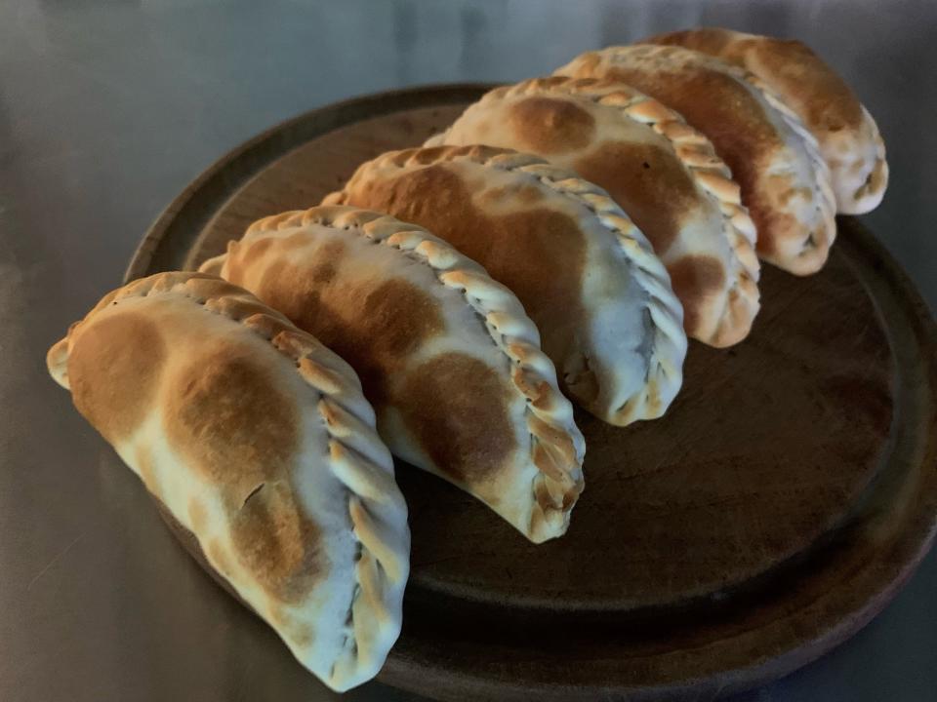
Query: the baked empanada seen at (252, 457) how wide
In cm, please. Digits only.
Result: 5.7
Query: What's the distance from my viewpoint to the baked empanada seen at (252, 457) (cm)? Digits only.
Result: 29.9
